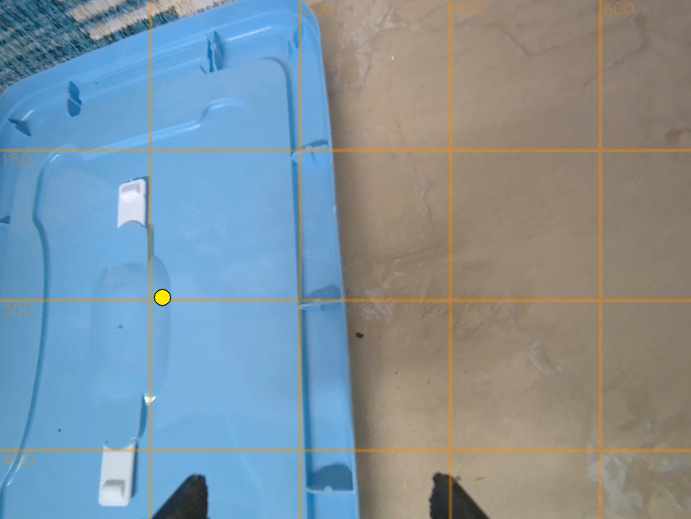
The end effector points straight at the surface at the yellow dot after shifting 8.3 centimetres left and 0.5 centimetres up.
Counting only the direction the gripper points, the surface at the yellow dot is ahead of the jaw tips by 10.8 centimetres.
